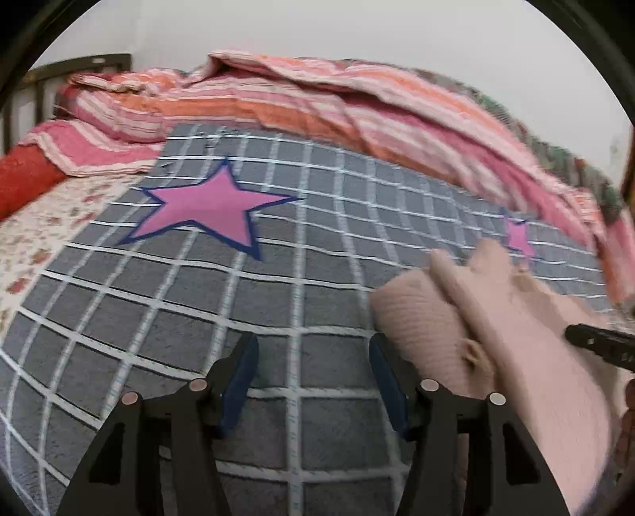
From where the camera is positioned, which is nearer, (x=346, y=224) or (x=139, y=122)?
(x=346, y=224)

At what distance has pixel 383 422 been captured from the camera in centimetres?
9.1

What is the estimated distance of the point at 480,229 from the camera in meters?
0.296

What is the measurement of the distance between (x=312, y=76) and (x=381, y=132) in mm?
139

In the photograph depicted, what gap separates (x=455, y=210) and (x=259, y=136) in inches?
11.36

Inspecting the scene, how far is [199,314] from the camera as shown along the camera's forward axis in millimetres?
118

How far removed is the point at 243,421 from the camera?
8.2 cm

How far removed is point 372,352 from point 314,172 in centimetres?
23.7

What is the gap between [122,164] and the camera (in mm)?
272

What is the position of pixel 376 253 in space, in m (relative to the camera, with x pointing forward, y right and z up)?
(0.204, 0.053, 0.020)

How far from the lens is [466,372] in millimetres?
90

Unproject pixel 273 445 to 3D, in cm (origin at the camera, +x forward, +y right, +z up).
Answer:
(7.7, -1.6, -6.6)

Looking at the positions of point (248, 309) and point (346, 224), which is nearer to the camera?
point (248, 309)

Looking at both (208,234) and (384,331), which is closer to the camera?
(384,331)

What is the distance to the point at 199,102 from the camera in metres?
0.291

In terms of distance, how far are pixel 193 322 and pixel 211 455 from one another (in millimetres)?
77

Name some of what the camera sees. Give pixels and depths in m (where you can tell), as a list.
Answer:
- floral sheet (40, 238)
- sweater (496, 326): 0.098 m
- dark headboard (58, 72)

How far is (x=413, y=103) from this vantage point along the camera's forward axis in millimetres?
277
